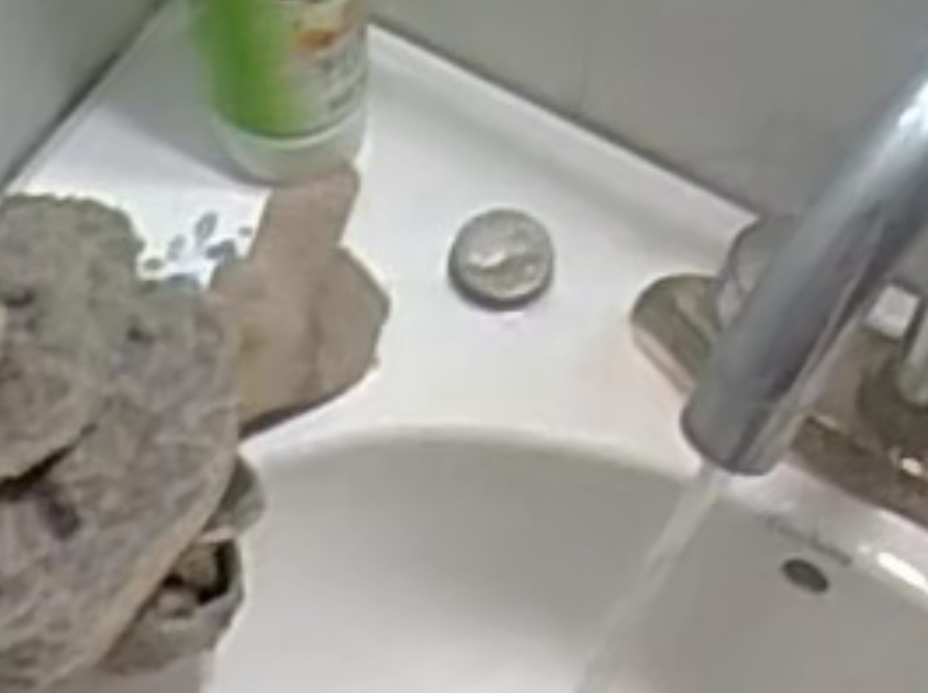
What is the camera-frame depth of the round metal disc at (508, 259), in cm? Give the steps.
Opposite edges: (447, 258), (556, 258)
Real size across the view ≈ 3.7 cm
Size in pixels = 556 − 447 = 109 px
Focal length ≈ 2020 px
Distance = focal length × real size ÷ size in pixels = 2020 × 3.7 ÷ 109 = 68.6 cm
